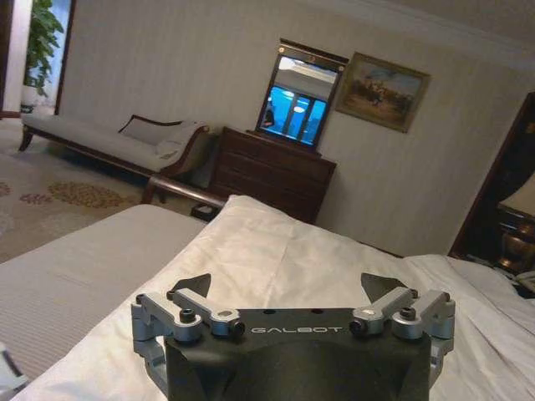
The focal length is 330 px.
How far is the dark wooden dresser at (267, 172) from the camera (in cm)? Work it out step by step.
True size ≈ 111.9 cm
Edges: (216, 157), (325, 190)
Apparent size = √((325 - 216)² + (190 - 157)²) = 114 px
Distance from the camera = focal length · true size / apparent size = 330 · 111.9 / 114 = 323.9 cm
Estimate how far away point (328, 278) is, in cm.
117.0
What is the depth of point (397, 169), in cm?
357.5
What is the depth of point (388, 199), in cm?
365.0
